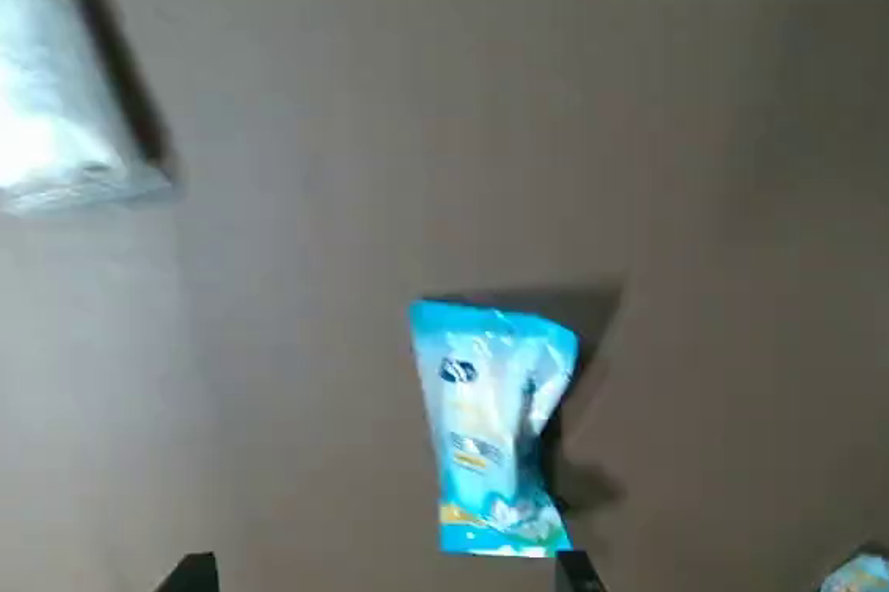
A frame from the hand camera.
> Suppose the robot is aiming for the white packet @ 8,49 but is positioned above the bright-blue plastic packet @ 493,366 by mistake. To fix this, should it move right or left?
Left
> If the gripper drifted off the white packet @ 8,49 and ended up over the bright-blue plastic packet @ 493,366, which way did it drift, left or right?
Right
